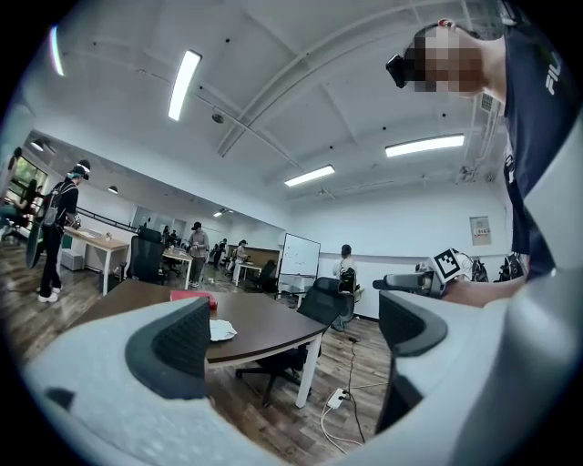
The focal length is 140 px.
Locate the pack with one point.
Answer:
[189, 296]

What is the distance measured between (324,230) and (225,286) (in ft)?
11.54

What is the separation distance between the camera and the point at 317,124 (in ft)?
7.23

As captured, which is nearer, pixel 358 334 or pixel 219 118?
pixel 219 118

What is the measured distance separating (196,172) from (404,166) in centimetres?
485.9

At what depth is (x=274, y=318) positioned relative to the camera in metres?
0.83

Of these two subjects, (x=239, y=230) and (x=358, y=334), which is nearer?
(x=358, y=334)

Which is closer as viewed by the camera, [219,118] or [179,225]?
[219,118]

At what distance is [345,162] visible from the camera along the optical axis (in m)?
2.90

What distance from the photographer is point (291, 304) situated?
3482mm

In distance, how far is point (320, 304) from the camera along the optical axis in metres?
1.29

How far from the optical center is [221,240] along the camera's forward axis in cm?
557.7

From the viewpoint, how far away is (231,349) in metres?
0.42

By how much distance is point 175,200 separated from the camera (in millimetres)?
4237

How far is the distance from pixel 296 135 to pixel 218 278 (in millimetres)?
5146

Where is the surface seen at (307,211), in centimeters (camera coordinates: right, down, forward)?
(37.6, -64.6, 458.5)

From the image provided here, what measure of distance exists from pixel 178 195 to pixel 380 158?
664.0 cm

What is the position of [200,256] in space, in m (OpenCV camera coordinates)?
(-2.578, 0.691, 3.260)
